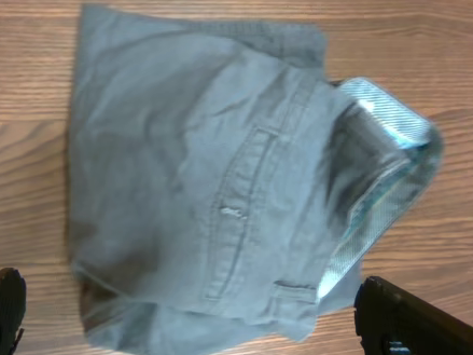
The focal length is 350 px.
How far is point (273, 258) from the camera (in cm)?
27.3
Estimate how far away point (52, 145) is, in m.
0.30
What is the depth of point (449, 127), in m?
0.38
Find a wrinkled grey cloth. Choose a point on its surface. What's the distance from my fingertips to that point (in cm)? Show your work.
Where the fingertips would meet: pixel (189, 289), depth ≈ 9.5 cm
Wrinkled grey cloth: pixel (250, 168), depth ≈ 25.3 cm
Forward = object depth − fingertip depth = 25.3 − 9.5 = 15.8 cm
Right of the fingertips ≈ 4.2 cm
Down from the fingertips ≈ -3.1 cm
Total distance = √(forward² + right² + down²) = √(15.8² + 4.2² + (-3.1)²) = 16.6 cm
